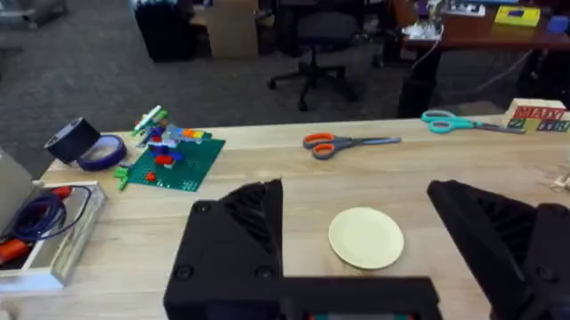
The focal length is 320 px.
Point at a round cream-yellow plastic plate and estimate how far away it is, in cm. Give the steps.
Location: (365, 232)
Edge pixels: (332, 221), (399, 255)
Size in the image = sqrt((399 - 332)^2 + (255 - 221)^2) = 75 px
True size ≈ 11.3 cm
Depth = focal length * true size / size in the image = 320 * 11.3 / 75 = 48.2 cm
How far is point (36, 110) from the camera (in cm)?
265.1
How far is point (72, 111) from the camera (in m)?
2.61
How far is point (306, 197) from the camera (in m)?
0.59
